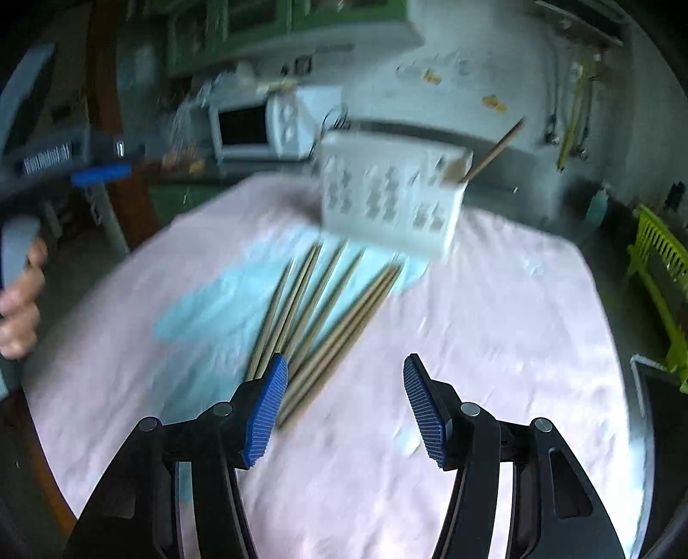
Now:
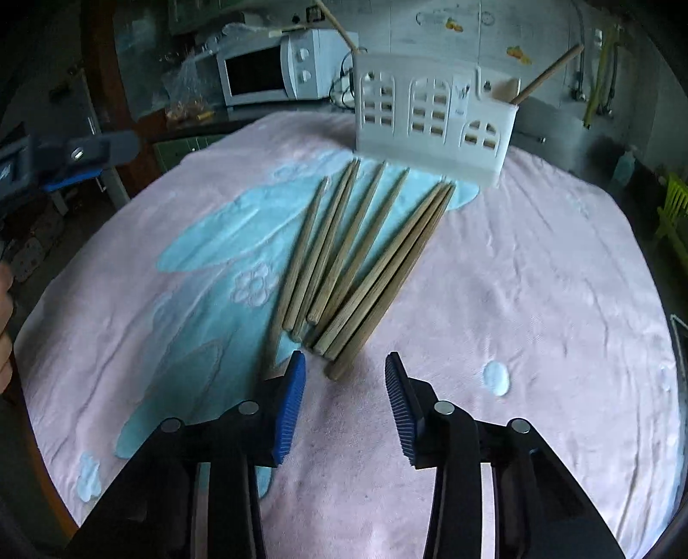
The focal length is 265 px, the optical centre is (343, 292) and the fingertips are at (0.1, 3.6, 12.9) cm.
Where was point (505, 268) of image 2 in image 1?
[432, 347]
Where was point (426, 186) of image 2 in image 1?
[376, 269]
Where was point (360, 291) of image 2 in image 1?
[306, 369]
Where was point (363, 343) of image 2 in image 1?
[306, 409]
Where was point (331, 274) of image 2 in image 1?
[285, 355]
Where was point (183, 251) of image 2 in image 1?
[175, 322]
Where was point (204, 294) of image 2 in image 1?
[191, 366]
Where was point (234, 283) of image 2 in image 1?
[214, 360]
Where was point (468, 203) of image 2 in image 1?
[413, 282]
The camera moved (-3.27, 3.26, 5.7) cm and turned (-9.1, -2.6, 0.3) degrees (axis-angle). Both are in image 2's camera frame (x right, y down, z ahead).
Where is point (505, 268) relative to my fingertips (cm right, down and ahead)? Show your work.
Match in image 1: (432, 347)
Lens distortion: too large to triangulate
Estimated depth: about 18.1 cm
Right of the camera: about 12.8 cm
Down from the camera: about -1.8 cm
Offset = (right, down, depth) - fingertips = (12.8, -1.8, 18.1) - (0.1, 3.6, 12.9) = (12.7, -5.4, 5.2) cm
Between the fingers? no
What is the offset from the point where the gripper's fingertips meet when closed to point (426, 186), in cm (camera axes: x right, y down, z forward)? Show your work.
Match in image 1: (376, 269)
Lens distortion: too large to triangulate
Estimated depth: about 25.9 cm
Right of the camera: about 9.0 cm
Down from the camera: about -11.4 cm
Offset = (right, down, depth) - fingertips = (9.0, -11.4, 25.9) - (0.1, 3.6, 12.9) = (8.9, -15.0, 13.0) cm
Between the fingers? no
